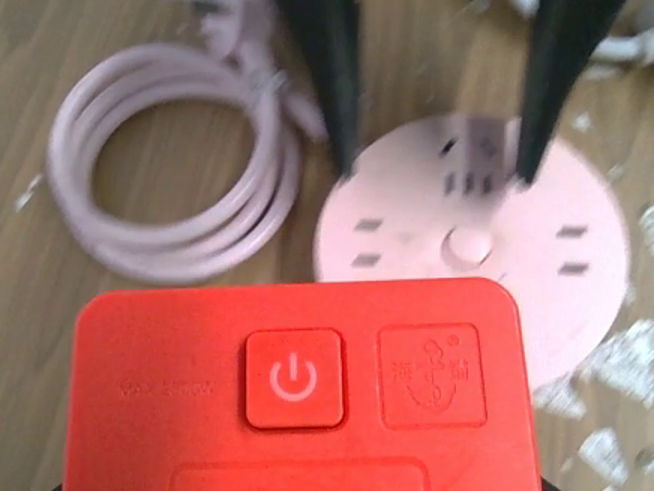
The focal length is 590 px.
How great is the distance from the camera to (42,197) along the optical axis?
25.2 centimetres

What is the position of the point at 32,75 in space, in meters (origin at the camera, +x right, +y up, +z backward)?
(-0.138, 0.079, -0.276)

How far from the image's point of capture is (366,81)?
25.7cm

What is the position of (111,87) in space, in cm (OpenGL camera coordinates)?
(-9.3, 6.7, -25.5)

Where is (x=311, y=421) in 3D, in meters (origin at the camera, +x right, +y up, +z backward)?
(-0.002, -0.021, -0.069)

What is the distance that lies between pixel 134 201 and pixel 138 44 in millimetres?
81

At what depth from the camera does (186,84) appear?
255 mm

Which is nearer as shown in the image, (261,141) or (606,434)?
(606,434)

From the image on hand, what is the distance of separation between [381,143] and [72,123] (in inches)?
5.12

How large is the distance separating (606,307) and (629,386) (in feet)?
0.128

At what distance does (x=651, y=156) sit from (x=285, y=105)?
14.4cm

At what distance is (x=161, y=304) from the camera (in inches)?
2.98

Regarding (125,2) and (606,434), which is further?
(125,2)

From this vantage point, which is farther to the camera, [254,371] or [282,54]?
[282,54]

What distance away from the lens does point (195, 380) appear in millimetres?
72

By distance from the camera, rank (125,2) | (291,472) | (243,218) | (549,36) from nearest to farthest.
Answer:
(291,472) < (549,36) < (243,218) < (125,2)

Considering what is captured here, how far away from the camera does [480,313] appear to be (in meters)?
0.075

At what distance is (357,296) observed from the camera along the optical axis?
0.248 feet

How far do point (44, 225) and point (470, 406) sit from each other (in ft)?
0.739

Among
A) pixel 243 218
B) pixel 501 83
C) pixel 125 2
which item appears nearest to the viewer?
pixel 243 218

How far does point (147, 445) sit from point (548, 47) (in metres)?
0.138

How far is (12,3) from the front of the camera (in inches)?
11.57

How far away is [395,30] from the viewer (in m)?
0.265
